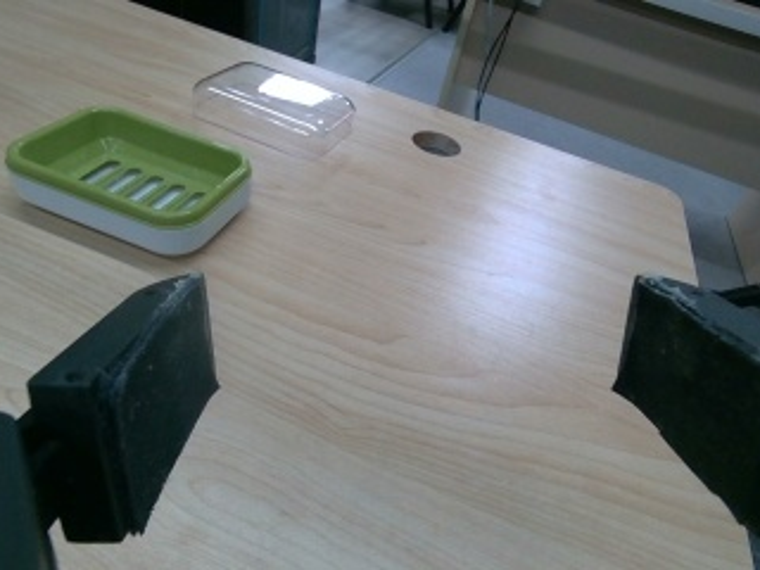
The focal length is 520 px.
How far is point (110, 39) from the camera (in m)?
0.53
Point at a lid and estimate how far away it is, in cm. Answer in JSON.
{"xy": [269, 105], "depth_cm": 43.9}
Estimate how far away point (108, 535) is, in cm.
6.8
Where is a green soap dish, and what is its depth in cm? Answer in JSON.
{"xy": [115, 172], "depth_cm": 35.3}
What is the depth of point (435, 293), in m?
0.34
